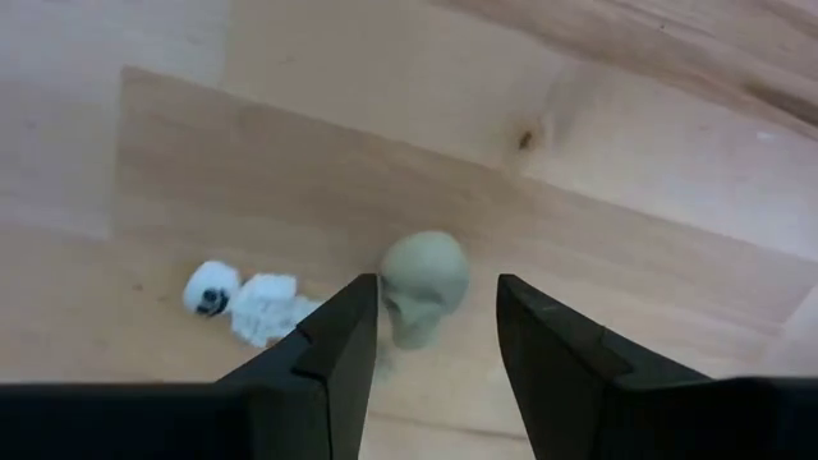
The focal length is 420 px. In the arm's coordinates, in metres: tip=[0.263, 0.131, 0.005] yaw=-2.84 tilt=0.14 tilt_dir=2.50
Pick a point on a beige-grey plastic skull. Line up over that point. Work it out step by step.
Beige-grey plastic skull: at (424, 288)
Going straight down, the gripper lands at: (443, 285)
Gap right in the image ~ -0.005 m
Gap up in the image ~ 0.000 m
Image right, in the arm's axes = (cos(yaw), sin(yaw)) = (cos(-2.84), sin(-2.84)) = (-0.955, -0.297)
Image up, in the arm's axes = (-sin(yaw), cos(yaw)) = (0.297, -0.955)
Move = gap right * image right + gap up * image up = -0.005 * (-0.955, -0.297) + 0.000 * (0.297, -0.955) = (0.005, 0.001) m
Goal = tip + move = (0.263, 0.131) + (0.005, 0.001) = (0.268, 0.132) m
Length of the move = sqrt(0.005**2 + 0.001**2) = 0.005 m
Already lined up (within 0.02 m)? 0.005 < 0.02, so yes
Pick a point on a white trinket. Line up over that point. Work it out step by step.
White trinket: at (249, 303)
Going straight down, the gripper lands at: (443, 285)
Gap right in the image ~ -0.050 m
Gap up in the image ~ 0.002 m
Image right, in the arm's axes = (cos(yaw), sin(yaw)) = (cos(-2.84), sin(-2.84)) = (-0.955, -0.297)
Image up, in the arm's axes = (-sin(yaw), cos(yaw)) = (0.297, -0.955)
Move = gap right * image right + gap up * image up = -0.050 * (-0.955, -0.297) + 0.002 * (0.297, -0.955) = (0.048, 0.013) m
Goal = tip + move = (0.263, 0.131) + (0.048, 0.013) = (0.311, 0.144) m
Length of the move = sqrt(0.048**2 + 0.013**2) = 0.050 m
Already lined up (within 0.02 m)? 0.050 >= 0.02, so no
